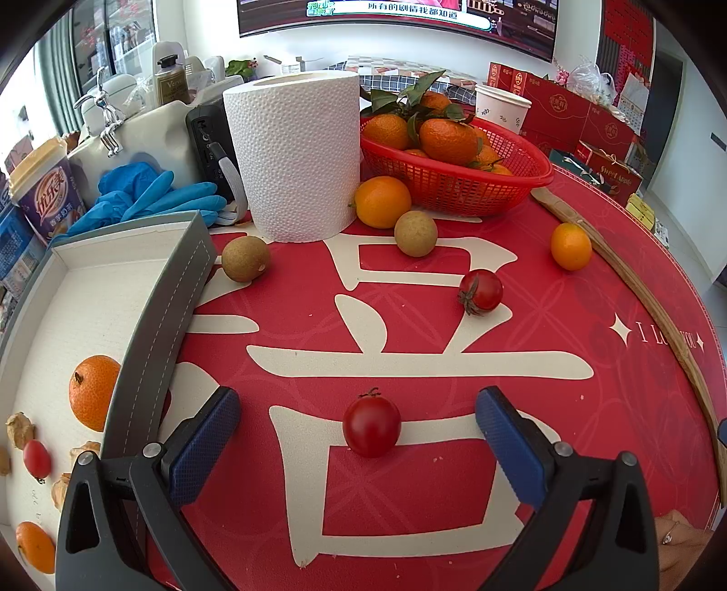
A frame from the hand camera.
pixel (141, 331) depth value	0.09 meters
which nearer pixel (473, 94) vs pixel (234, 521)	pixel (234, 521)
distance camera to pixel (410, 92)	0.16 meters
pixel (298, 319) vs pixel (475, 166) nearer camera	pixel (298, 319)
